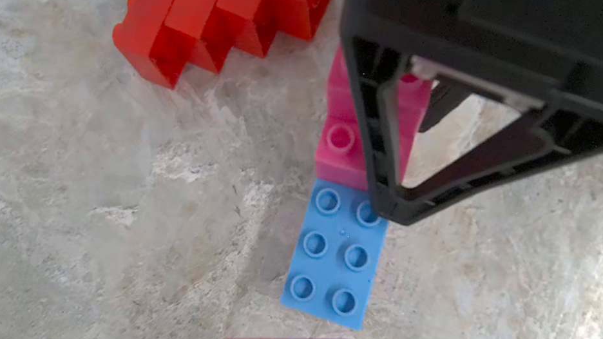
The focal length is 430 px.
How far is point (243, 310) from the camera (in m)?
0.204
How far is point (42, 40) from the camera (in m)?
0.243
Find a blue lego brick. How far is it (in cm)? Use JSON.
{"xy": [327, 288], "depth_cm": 16.2}
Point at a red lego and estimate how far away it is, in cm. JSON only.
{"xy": [194, 19], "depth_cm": 19.7}
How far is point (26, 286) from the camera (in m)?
0.221
